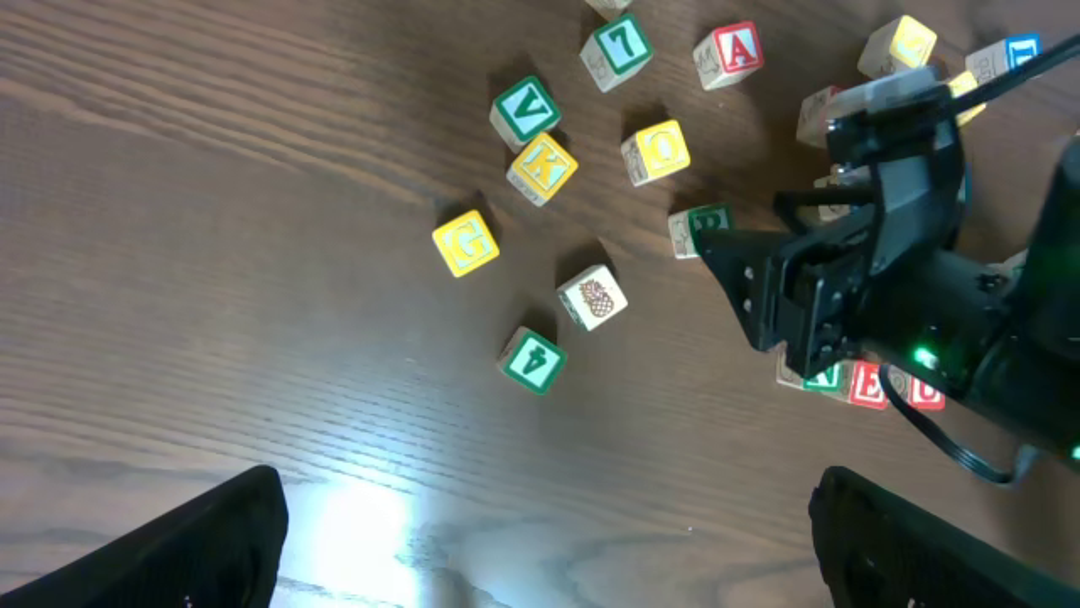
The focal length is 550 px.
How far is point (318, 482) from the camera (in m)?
0.335
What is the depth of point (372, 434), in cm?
34.0
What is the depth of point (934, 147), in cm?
22.1
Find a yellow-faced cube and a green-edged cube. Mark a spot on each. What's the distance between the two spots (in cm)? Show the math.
Yellow-faced cube: at (463, 237), depth ≈ 31.7 cm
Green-edged cube: at (530, 360), depth ≈ 32.7 cm
Gap in the image plane ≈ 8.2 cm
Depth gap = 32.7 - 31.7 = 1.0 cm
Total distance = sqrt(gap in the image plane^2 + depth gap^2) = sqrt(8.2^2 + 1.0^2) = 8.3 cm
